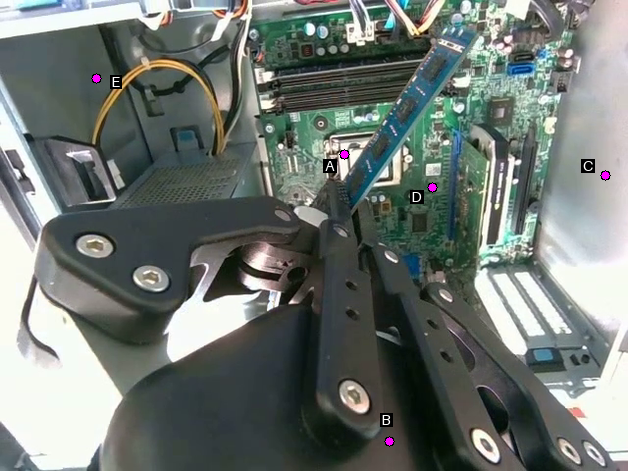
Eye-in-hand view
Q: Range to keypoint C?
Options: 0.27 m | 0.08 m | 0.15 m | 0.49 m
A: 0.27 m
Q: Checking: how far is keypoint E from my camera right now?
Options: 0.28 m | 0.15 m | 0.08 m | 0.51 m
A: 0.28 m
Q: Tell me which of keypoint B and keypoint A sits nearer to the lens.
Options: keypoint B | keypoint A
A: keypoint B
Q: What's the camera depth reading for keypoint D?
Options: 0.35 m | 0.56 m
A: 0.35 m
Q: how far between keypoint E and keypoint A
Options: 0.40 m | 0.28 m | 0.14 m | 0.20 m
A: 0.20 m
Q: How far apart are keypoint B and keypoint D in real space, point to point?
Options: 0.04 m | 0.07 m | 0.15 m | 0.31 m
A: 0.31 m
